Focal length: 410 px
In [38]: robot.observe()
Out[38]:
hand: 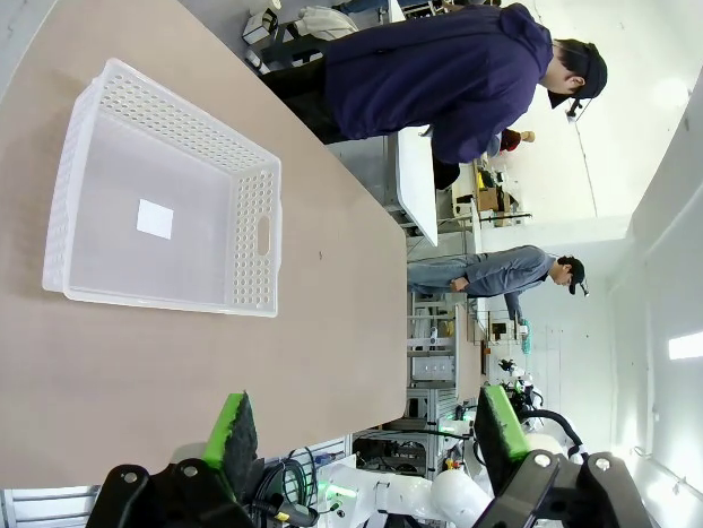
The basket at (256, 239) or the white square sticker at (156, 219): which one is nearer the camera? Going with the white square sticker.
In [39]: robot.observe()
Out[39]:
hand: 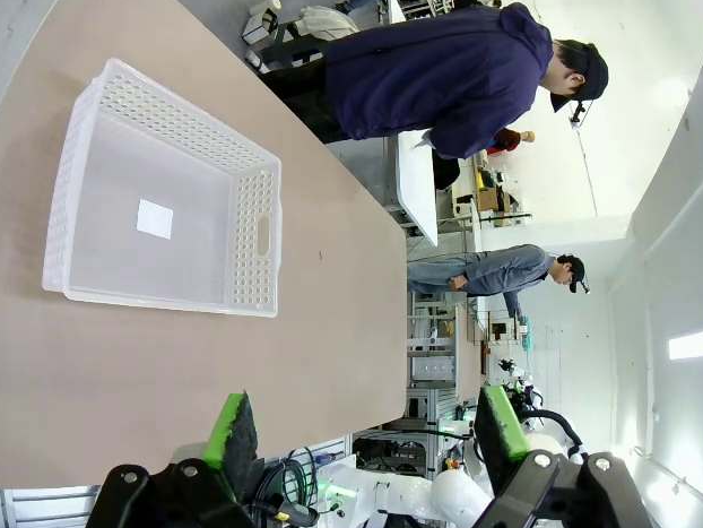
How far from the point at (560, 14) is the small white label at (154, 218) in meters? About 4.961 m.
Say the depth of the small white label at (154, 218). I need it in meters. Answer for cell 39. It's about 0.422 m away.
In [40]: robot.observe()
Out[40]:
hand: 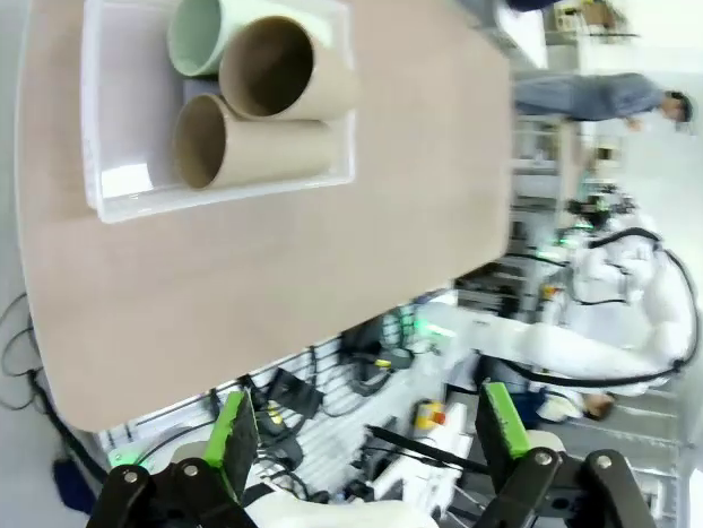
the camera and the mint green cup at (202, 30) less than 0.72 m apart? yes
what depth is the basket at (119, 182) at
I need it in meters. Maybe 0.318 m.
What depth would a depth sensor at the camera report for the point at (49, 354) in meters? Depth: 0.280 m.
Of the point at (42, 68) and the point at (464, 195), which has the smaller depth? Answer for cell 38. The point at (42, 68) is closer to the camera.
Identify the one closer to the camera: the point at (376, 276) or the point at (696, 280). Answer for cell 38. The point at (376, 276) is closer to the camera.
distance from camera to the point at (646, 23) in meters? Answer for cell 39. Somewhere near 3.016 m.
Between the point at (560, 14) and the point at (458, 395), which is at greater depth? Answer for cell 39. The point at (560, 14) is more distant.
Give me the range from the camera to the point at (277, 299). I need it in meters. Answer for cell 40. The depth is 0.491 m.
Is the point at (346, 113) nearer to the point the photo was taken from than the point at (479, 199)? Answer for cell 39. yes
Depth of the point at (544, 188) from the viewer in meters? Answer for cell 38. Approximately 3.782 m.
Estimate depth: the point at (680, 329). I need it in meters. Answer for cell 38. 2.088 m or so.
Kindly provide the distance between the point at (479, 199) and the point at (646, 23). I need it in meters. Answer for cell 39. Best guess: 2.892 m.
